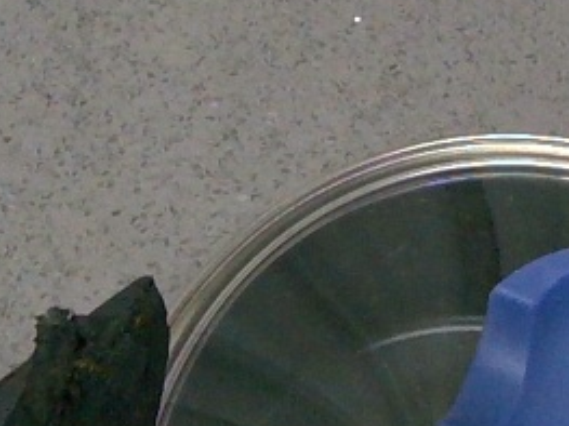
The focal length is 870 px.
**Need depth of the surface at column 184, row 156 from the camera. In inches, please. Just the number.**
12.2

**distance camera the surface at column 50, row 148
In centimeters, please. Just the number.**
31.3

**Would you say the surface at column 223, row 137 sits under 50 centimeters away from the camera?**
Yes.

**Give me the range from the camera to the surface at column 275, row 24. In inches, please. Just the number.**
13.5

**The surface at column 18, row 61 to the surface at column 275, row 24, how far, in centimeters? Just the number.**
9.5

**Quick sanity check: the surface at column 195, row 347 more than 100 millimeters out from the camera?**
Yes.

